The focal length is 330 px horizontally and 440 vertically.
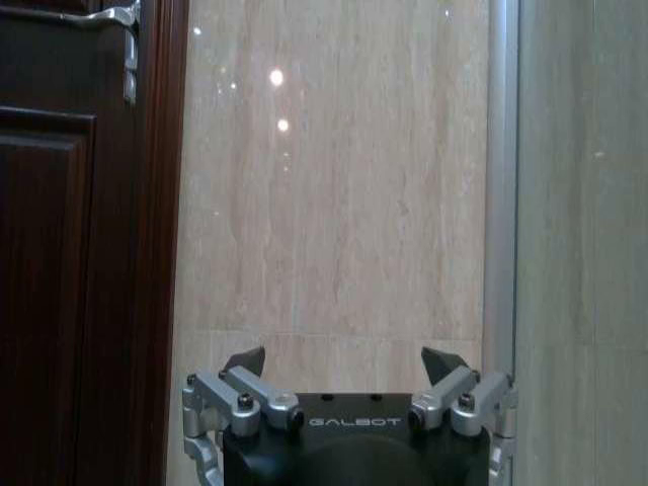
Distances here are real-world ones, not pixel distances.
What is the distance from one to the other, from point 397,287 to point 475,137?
0.237 metres

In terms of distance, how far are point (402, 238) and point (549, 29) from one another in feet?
1.244

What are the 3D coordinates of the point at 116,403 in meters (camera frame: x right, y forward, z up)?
(-0.372, 0.575, -0.208)

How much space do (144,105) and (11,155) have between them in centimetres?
28.9

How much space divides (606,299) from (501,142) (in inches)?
11.51

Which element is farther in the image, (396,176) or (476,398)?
(396,176)

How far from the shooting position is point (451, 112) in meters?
0.556

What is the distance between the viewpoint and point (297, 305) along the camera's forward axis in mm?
515

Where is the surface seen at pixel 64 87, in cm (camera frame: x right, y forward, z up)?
(-46.9, 58.1, 21.3)

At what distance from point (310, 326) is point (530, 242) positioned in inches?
15.07

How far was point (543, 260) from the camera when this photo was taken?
0.562 meters

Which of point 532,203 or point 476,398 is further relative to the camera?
point 532,203

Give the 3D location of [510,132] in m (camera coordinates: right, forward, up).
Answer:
(0.304, 0.541, 0.142)

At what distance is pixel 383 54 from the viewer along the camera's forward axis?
0.546 meters

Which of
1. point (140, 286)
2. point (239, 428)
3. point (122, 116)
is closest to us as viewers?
point (239, 428)

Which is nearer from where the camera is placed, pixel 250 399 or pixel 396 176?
pixel 250 399

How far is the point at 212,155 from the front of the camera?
0.510 m

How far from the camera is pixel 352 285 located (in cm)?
52.5

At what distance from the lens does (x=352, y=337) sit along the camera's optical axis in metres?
0.521

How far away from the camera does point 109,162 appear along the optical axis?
1.917 ft

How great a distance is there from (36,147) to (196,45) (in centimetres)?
33.0

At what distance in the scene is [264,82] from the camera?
0.523 metres

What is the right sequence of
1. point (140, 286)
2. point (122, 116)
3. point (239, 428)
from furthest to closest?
point (122, 116) > point (140, 286) > point (239, 428)
